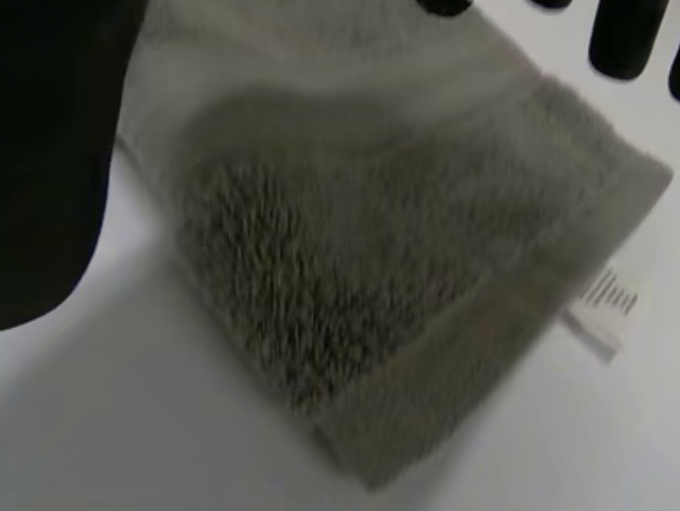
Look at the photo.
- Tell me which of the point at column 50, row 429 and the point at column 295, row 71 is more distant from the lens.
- The point at column 295, row 71, it's more distant.
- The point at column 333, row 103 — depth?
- Close to 234 millimetres.
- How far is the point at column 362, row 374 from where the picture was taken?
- About 175 millimetres.
